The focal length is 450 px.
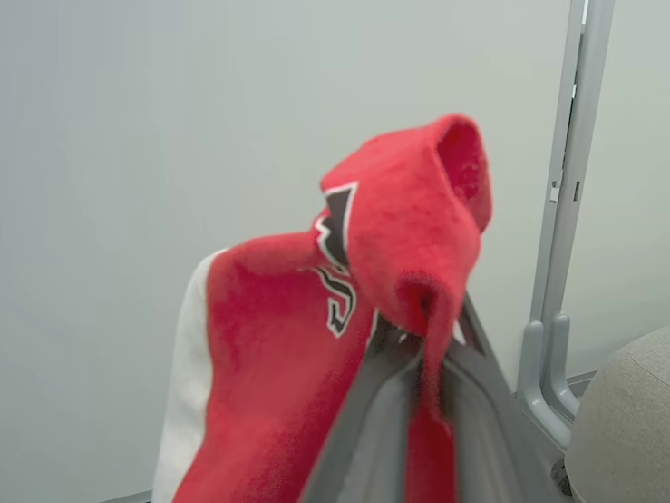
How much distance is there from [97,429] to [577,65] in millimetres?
870

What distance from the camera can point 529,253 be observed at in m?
0.73

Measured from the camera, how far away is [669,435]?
418 mm

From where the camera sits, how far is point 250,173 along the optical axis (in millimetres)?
570

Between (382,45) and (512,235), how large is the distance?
1.199ft

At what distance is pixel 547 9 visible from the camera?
60.0 centimetres

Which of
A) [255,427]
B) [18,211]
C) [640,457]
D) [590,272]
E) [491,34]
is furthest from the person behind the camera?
[590,272]

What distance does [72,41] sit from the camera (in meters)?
0.48

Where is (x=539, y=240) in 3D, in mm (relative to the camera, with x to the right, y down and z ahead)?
(362, -22, 732)

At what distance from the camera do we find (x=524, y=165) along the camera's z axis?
26.50 inches

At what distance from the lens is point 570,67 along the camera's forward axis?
25.35 inches

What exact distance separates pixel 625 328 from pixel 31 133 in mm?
1042

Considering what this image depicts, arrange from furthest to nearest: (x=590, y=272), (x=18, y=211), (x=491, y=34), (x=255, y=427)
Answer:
(x=590, y=272), (x=491, y=34), (x=18, y=211), (x=255, y=427)

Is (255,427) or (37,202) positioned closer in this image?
(255,427)

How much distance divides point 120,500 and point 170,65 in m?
0.59

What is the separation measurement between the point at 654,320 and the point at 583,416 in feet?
1.69

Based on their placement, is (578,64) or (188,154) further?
(578,64)

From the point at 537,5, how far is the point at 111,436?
32.86 inches

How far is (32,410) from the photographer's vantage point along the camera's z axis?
0.60 meters

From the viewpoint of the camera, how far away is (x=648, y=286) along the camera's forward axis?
2.773 feet

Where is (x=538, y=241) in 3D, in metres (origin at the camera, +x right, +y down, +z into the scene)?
(0.360, -0.020, 0.730)

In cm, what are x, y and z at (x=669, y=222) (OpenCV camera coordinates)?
(69.0, -6.2, 80.4)

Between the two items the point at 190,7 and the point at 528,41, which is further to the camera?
the point at 528,41
